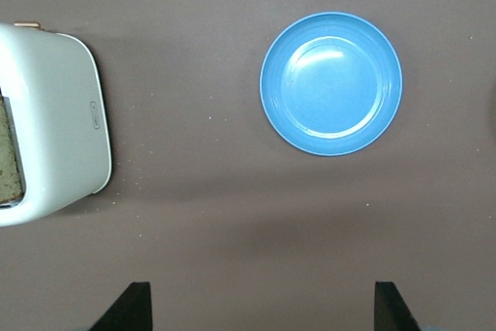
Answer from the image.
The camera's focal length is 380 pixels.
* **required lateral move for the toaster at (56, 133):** left
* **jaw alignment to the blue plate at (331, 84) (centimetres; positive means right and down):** (7.1, -11.8)
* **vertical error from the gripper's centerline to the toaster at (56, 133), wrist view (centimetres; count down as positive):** -5.4
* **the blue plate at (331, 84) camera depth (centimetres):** 54.3
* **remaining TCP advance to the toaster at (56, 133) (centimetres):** 26.8
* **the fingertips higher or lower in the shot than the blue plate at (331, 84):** lower
